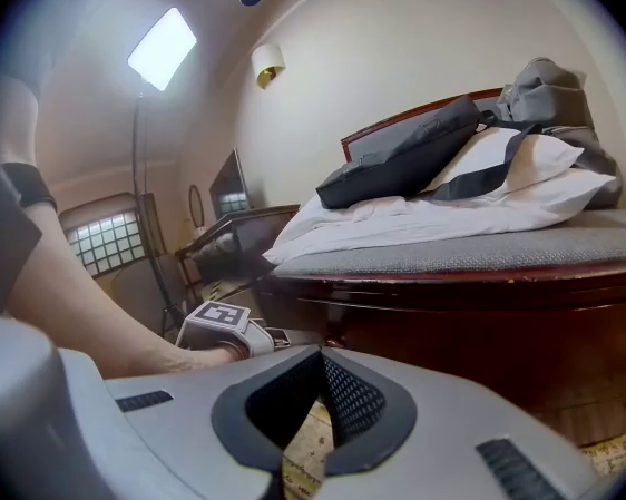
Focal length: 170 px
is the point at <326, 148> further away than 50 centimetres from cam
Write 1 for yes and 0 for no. 1
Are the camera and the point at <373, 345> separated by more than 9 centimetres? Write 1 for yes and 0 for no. 1
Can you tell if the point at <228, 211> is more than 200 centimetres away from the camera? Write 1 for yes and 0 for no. 0
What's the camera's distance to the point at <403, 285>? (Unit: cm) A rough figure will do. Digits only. 16
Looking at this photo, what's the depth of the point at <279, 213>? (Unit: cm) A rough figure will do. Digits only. 92
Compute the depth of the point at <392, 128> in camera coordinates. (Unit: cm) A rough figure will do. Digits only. 55
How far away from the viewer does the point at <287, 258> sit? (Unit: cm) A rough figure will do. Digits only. 45
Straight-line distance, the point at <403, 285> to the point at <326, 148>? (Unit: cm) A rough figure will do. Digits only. 84
